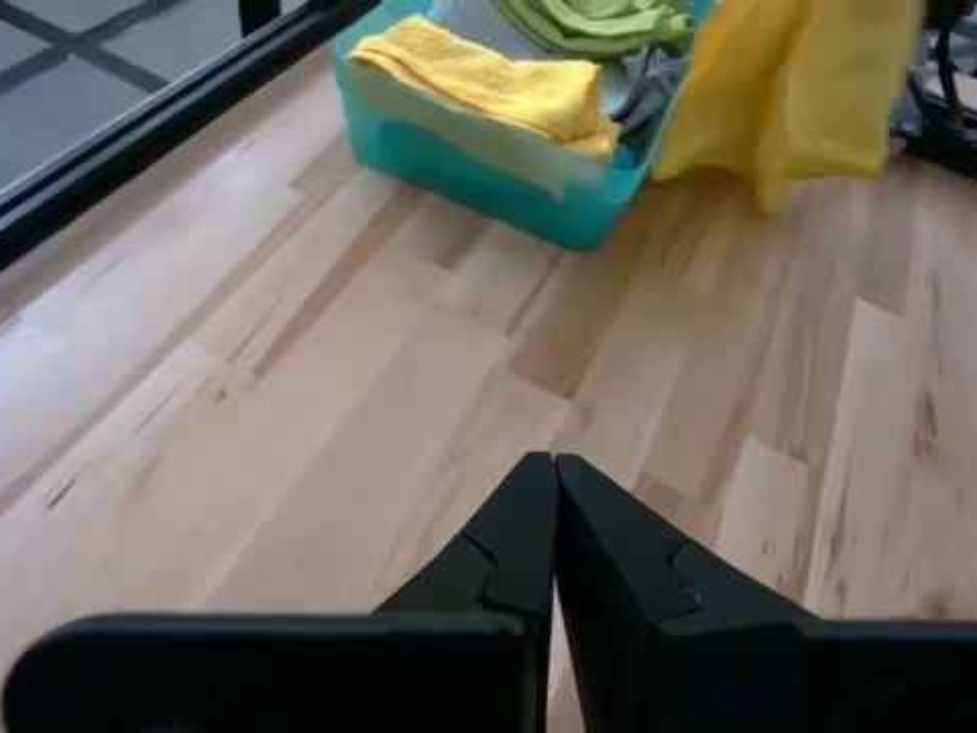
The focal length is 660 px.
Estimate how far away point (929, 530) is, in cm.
32.8
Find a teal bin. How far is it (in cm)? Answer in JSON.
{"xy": [491, 165], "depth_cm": 37.5}
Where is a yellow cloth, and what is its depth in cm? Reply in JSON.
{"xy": [790, 90], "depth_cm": 38.2}
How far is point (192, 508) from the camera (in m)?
0.271
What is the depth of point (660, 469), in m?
0.321
